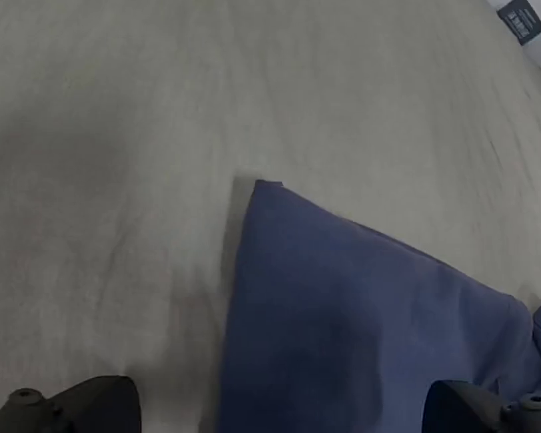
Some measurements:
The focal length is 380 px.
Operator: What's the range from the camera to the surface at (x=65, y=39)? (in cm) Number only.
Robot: 11.8
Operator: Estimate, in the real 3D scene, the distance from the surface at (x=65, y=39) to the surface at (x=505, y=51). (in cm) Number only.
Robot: 82.8
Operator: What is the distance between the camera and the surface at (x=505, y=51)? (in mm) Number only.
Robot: 649
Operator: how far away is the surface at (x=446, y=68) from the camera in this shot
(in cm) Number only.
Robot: 33.8
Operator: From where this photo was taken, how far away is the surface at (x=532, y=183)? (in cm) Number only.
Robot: 41.4
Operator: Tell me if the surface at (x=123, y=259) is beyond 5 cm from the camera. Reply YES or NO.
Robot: YES.
